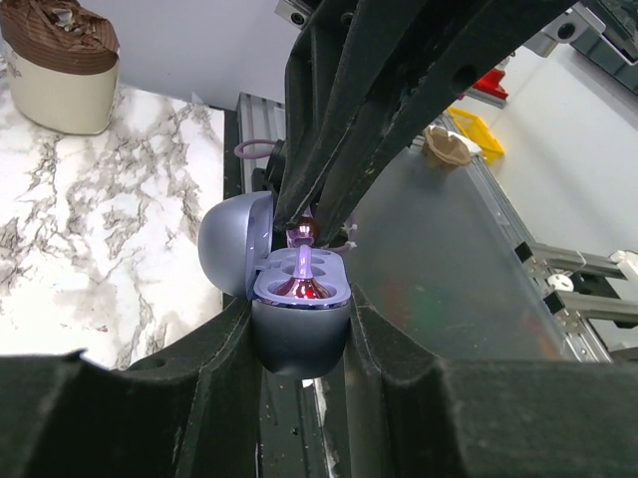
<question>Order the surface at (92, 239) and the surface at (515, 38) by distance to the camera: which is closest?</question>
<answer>surface at (515, 38)</answer>
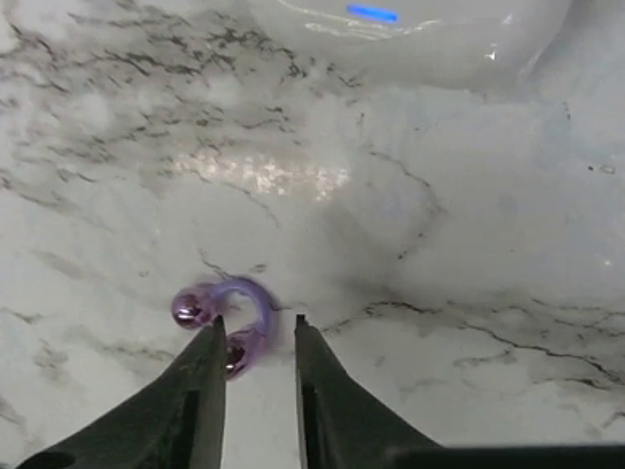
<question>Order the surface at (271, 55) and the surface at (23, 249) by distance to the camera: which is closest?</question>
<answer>surface at (271, 55)</answer>
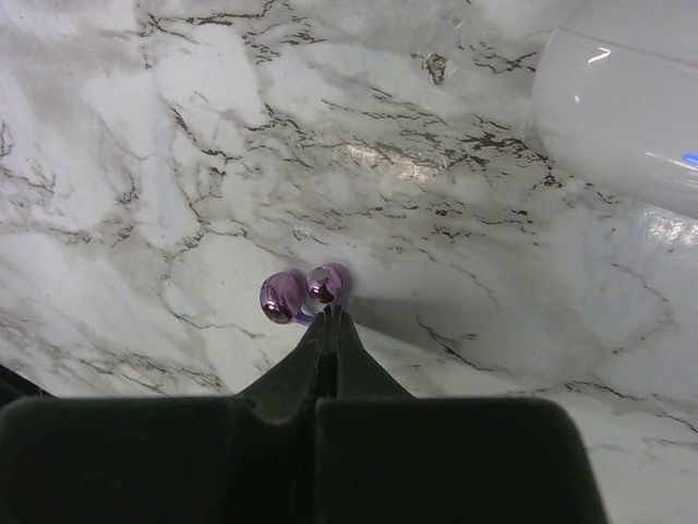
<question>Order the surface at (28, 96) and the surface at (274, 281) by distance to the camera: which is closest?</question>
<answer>surface at (274, 281)</answer>
